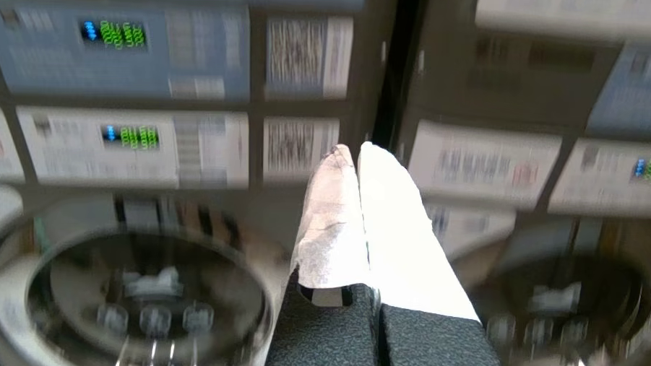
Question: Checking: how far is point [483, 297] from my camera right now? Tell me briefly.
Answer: From the lens, point [483, 297] is about 843 millimeters away.

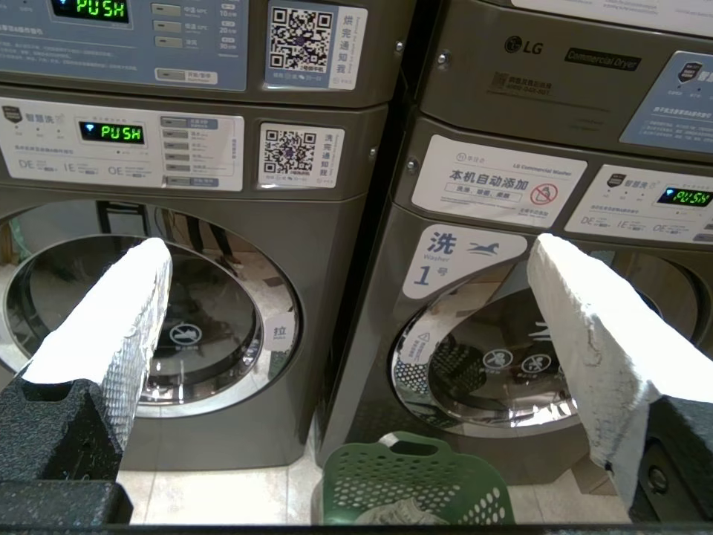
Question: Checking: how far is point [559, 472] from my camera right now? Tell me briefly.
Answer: From the lens, point [559, 472] is about 1354 millimeters away.

